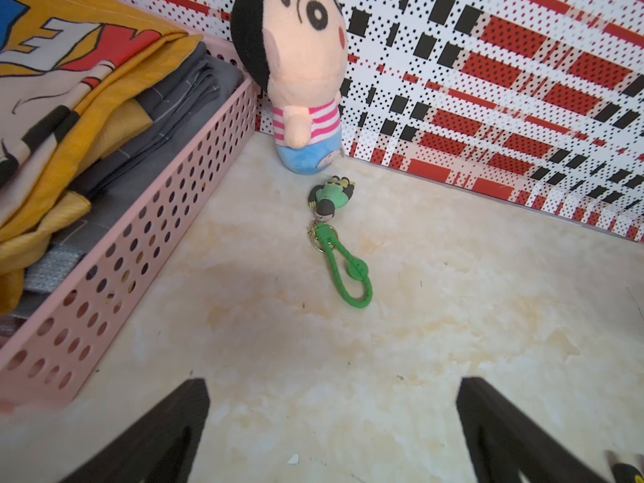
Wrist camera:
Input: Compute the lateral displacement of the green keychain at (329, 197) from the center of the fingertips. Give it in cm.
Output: 0.3 centimetres left
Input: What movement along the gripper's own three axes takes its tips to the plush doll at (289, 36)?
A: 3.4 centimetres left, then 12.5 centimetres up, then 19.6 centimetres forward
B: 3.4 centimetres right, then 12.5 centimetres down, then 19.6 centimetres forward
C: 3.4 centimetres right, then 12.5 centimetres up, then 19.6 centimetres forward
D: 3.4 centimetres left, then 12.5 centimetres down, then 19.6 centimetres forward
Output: A: 3.4 centimetres left, then 12.5 centimetres up, then 19.6 centimetres forward
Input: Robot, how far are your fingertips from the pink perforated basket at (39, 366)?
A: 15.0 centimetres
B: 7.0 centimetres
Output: A: 15.0 centimetres
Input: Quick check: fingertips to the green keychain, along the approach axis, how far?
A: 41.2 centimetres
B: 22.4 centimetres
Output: B: 22.4 centimetres
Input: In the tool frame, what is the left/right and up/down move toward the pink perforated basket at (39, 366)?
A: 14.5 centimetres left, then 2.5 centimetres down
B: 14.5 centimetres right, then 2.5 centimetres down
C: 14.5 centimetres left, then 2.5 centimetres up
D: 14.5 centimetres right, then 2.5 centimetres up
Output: A: 14.5 centimetres left, then 2.5 centimetres down
